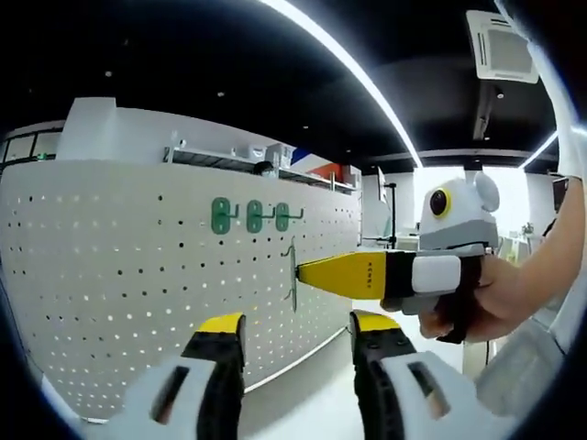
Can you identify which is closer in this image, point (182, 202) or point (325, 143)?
point (182, 202)

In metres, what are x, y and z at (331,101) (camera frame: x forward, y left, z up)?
(2.484, -0.536, 1.859)

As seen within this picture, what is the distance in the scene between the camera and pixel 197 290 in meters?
0.20

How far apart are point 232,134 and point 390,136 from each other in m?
3.14

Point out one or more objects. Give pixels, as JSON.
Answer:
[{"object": "white pegboard", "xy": [119, 266]}]

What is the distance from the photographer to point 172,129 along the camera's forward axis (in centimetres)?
204.5

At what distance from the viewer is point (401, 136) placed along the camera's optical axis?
2.98 metres

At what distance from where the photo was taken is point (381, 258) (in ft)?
0.31

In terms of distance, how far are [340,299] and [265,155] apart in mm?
2693

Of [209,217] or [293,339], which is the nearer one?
[209,217]

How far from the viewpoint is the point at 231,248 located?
9.36 inches

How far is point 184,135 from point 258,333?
2816 millimetres

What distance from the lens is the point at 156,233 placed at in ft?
0.55

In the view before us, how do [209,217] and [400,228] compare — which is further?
[400,228]

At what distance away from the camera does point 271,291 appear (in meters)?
0.29

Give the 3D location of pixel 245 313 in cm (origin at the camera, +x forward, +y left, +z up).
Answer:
(25.3, 7.4, -13.0)

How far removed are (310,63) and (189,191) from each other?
95.00 inches

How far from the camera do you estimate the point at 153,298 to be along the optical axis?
16.1 cm
